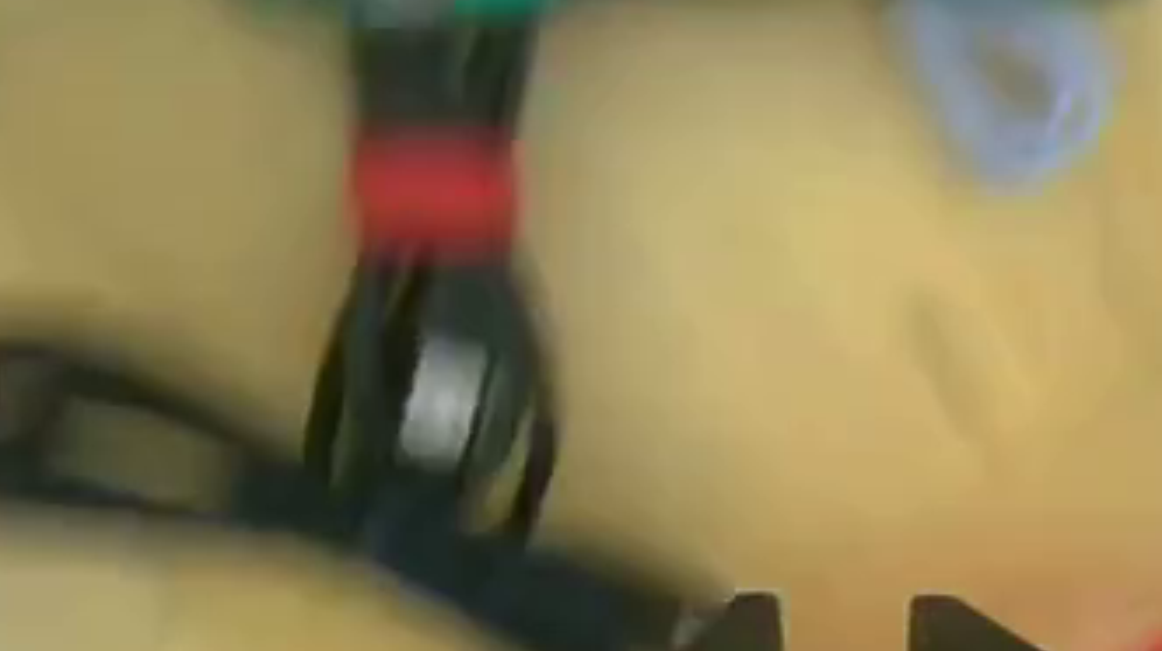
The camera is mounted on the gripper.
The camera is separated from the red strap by 19 cm.
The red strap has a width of 3 cm.
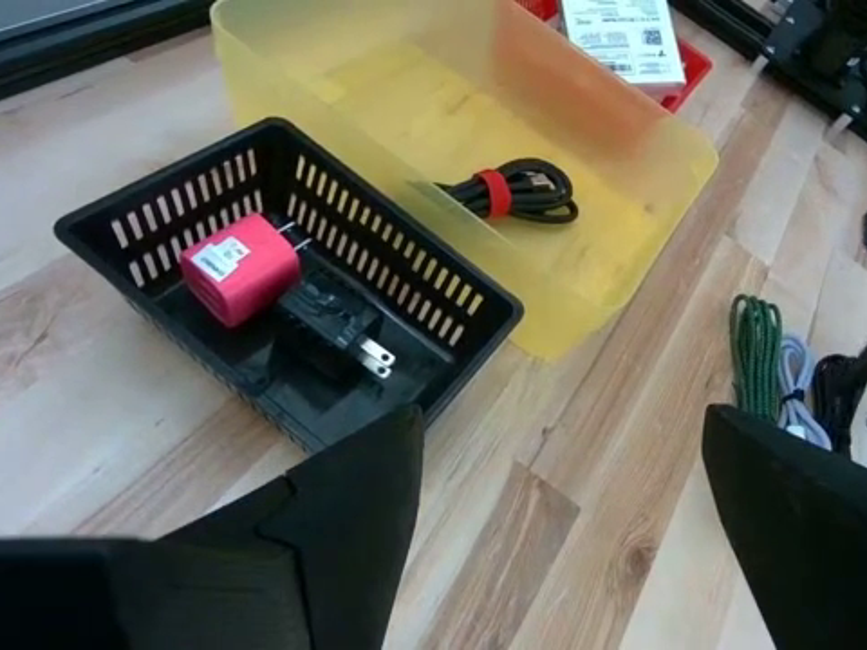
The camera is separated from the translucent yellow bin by 42 cm.
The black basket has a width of 15 cm.
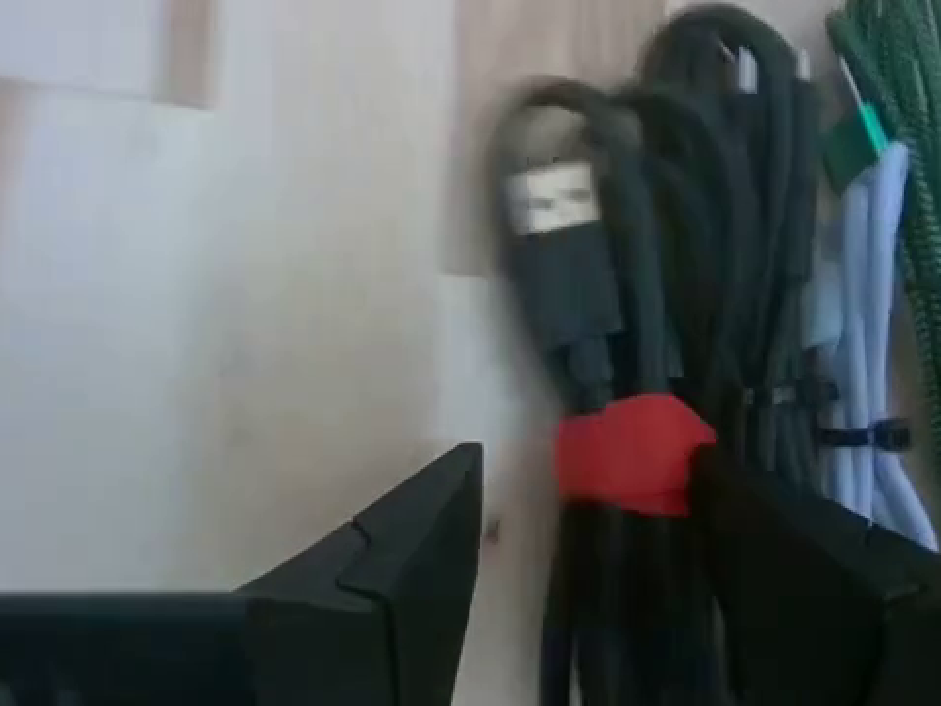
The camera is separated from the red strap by 10 cm.
